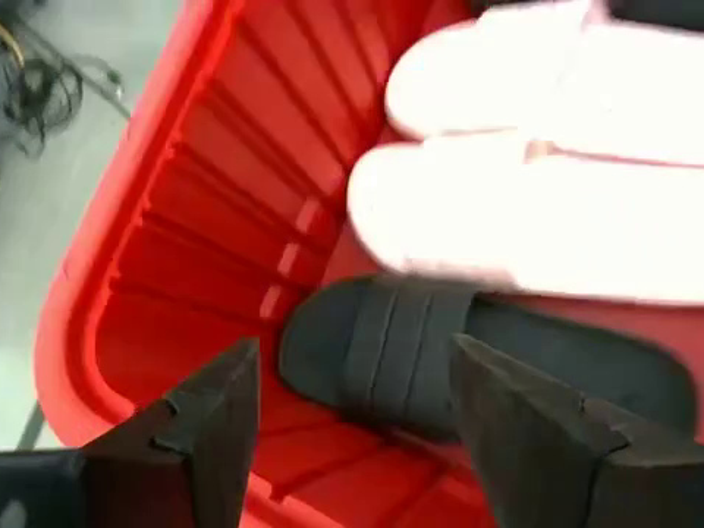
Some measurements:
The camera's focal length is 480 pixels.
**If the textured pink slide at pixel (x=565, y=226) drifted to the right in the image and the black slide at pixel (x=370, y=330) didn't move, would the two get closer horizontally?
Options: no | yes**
no

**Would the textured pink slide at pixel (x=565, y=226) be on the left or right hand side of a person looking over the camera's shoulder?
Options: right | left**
right

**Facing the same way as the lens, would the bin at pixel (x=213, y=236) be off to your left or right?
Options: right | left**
left

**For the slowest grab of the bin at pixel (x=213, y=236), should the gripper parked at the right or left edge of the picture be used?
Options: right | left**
right

